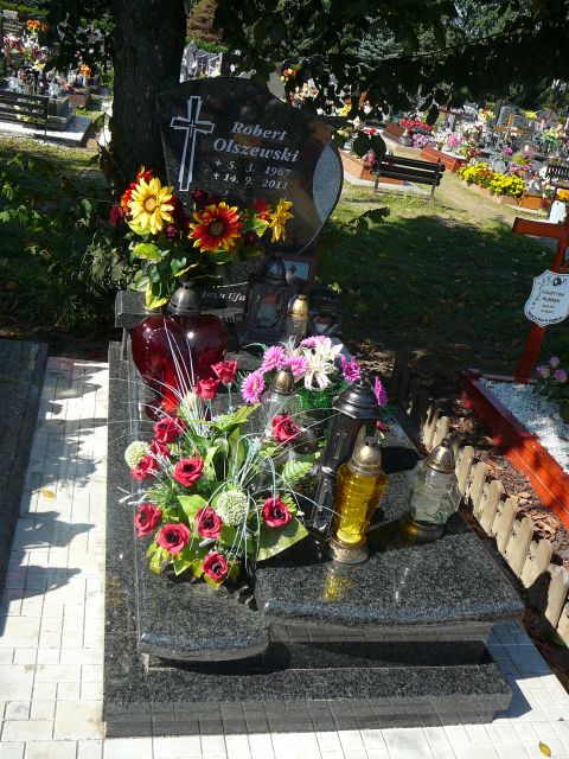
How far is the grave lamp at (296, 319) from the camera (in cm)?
319.4
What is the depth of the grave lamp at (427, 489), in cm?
202.2
